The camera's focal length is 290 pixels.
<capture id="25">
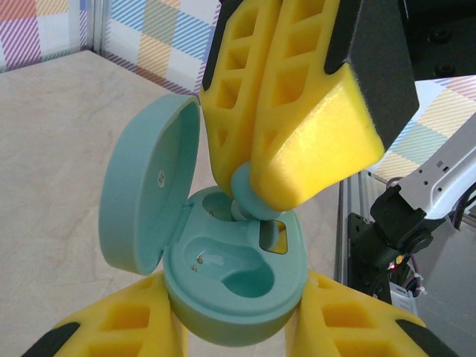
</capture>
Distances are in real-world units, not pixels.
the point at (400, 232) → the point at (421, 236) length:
28 millimetres
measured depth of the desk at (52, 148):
459 millimetres
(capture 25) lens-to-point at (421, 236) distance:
412 millimetres
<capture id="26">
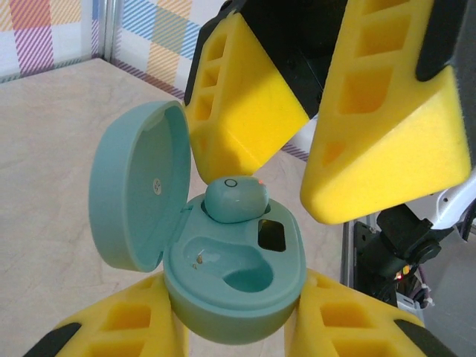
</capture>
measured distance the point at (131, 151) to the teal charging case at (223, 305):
39 millimetres
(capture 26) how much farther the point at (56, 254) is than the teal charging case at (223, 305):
281 millimetres
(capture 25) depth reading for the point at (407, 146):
703 millimetres
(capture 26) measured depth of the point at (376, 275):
481 millimetres
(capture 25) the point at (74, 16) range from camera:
695 millimetres
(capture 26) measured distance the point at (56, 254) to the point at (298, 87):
348 millimetres
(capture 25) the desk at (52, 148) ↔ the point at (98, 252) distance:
207 millimetres
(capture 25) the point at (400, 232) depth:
417 millimetres
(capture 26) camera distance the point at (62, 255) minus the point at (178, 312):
275 millimetres
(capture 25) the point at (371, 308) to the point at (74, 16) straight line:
862 millimetres
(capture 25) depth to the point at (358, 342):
61 millimetres
